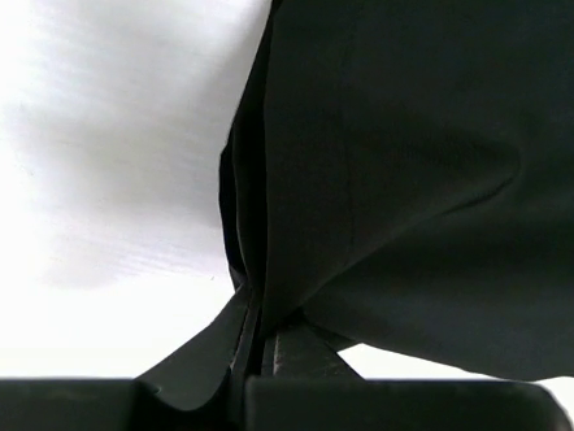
The distance between the lens and the cloth at <453, 142> is 164 millimeters.
The range from the camera to the spot at pixel <321, 166> is 162 millimeters.
From the look of it, the spot at pixel <98, 248> is 192 millimeters from the camera.
The segment joining the cloth at <453, 142> and the spot at pixel <321, 166> has a length of 43 millimeters.
The spot at pixel <396, 196> sits 168 millimeters from the camera.
Relative to the camera, the spot at pixel <557, 107> sits at a depth of 159 millimeters.
